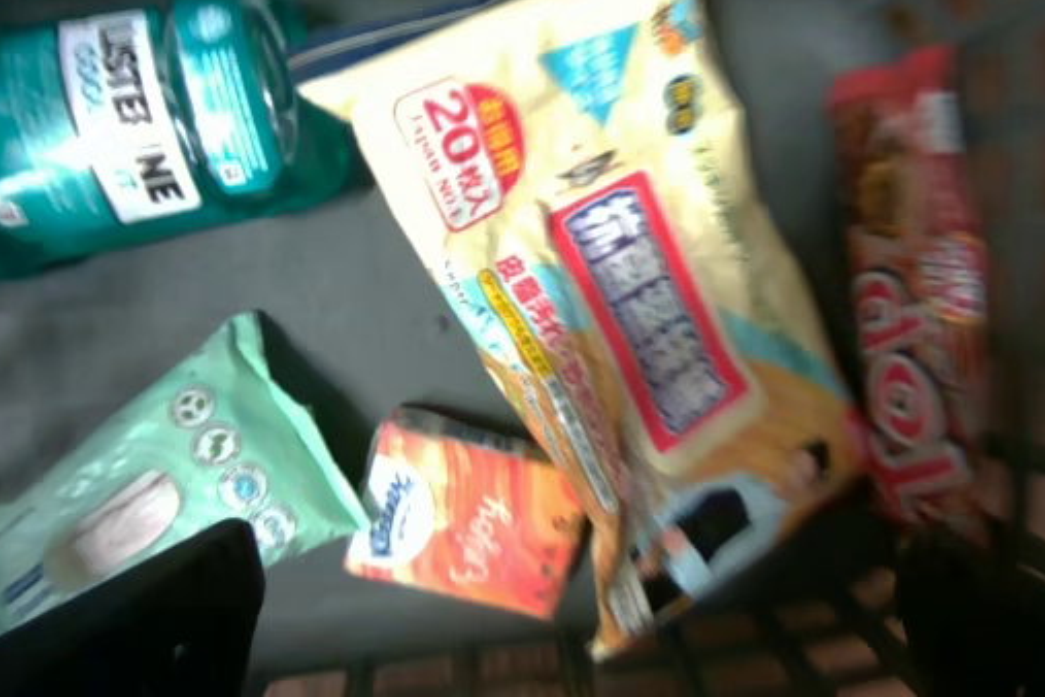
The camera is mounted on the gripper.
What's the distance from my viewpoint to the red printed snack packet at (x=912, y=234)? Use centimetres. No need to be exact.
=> 22cm
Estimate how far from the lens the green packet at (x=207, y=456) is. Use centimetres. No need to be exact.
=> 21cm
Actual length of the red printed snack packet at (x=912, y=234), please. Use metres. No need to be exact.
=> 0.15m
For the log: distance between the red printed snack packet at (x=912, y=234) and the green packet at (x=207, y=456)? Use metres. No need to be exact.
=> 0.24m
